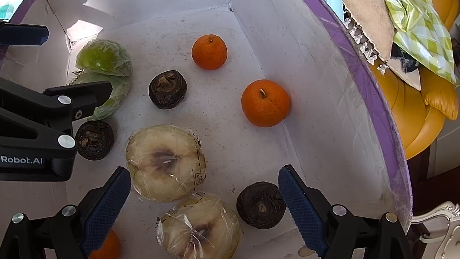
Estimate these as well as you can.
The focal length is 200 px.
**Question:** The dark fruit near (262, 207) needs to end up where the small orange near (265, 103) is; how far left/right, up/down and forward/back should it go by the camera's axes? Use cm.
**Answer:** 0.7 cm to the right, then 8.3 cm up, then 2.3 cm forward

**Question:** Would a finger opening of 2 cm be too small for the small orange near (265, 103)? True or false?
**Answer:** True

